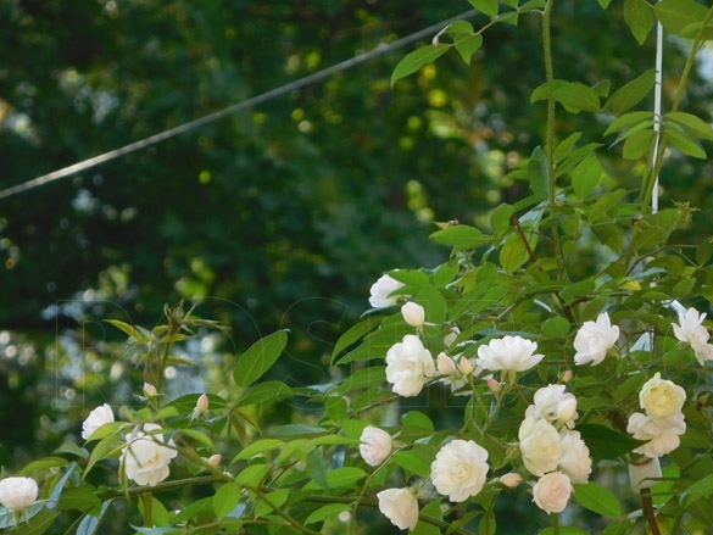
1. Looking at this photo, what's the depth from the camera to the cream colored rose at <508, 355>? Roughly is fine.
Maybe 129 centimeters.
